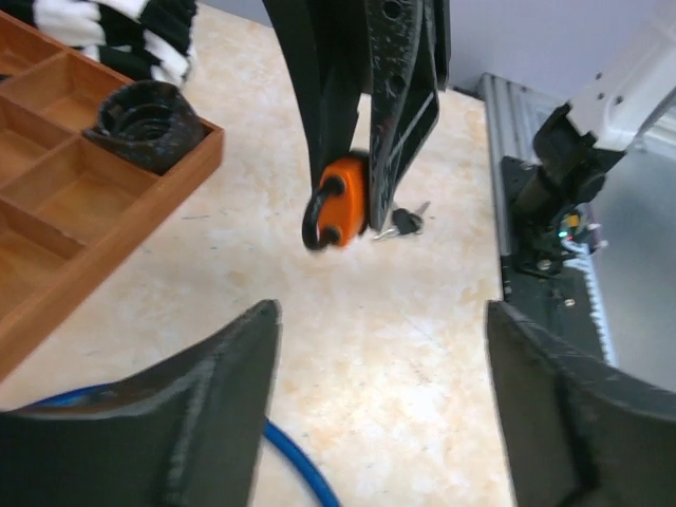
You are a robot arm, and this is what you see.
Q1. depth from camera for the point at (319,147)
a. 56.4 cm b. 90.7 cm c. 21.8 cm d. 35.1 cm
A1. c. 21.8 cm

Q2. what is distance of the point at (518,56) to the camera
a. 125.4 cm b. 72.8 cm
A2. b. 72.8 cm

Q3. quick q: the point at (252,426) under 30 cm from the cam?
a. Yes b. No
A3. a. Yes

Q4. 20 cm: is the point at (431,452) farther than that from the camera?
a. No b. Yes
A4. b. Yes

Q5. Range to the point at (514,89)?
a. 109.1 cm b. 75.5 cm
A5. b. 75.5 cm

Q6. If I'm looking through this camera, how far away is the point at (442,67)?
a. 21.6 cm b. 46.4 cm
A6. a. 21.6 cm

